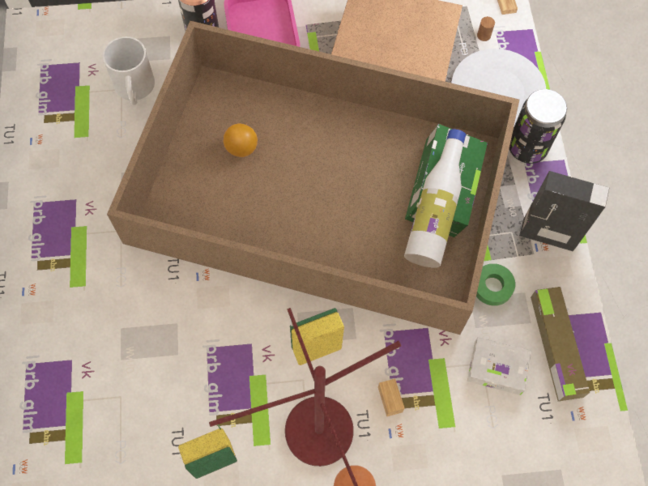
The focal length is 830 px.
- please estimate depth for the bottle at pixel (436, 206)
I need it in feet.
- 4.3 feet
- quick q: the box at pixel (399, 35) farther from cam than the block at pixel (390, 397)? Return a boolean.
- true
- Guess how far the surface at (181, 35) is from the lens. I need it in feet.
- 5.3 feet
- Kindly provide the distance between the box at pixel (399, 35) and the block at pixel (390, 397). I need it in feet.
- 2.2 feet
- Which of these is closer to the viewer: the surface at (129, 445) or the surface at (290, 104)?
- the surface at (129, 445)
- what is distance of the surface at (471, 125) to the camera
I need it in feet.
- 5.0 feet
